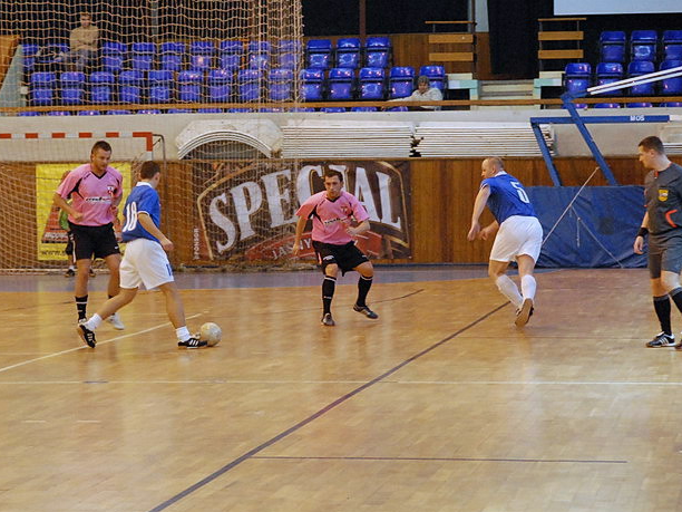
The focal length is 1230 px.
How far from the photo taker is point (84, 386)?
1018 centimetres

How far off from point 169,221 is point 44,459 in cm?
1711

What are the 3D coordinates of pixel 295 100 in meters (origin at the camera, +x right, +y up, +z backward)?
(-0.85, 2.91, -23.05)

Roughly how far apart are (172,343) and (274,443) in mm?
5287

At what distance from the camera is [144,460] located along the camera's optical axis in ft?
24.1

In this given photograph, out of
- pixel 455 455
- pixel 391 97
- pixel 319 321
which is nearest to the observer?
pixel 455 455

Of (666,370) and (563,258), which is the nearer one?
(666,370)

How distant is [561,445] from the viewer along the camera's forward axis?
7.43 metres

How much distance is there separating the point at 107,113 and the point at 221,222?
3.44 meters

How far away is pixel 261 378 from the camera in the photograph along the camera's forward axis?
34.1 feet

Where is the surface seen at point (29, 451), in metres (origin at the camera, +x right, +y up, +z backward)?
(-1.94, -1.21, -7.67)

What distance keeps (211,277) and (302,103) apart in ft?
14.1

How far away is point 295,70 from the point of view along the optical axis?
22843 millimetres

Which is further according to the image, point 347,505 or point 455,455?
point 455,455

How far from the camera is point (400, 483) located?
6.57 m

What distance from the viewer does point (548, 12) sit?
2761 cm

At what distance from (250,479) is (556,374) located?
4.11m

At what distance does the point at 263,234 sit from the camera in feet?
79.0

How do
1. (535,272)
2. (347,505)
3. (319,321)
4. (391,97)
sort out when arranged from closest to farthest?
(347,505) → (319,321) → (535,272) → (391,97)

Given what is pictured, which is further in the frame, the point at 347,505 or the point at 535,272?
the point at 535,272

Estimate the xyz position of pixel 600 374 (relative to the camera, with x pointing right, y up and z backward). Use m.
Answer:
(2.14, -0.98, -10.09)

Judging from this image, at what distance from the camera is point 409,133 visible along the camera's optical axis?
24.1m

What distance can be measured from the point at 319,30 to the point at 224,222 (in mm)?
7898
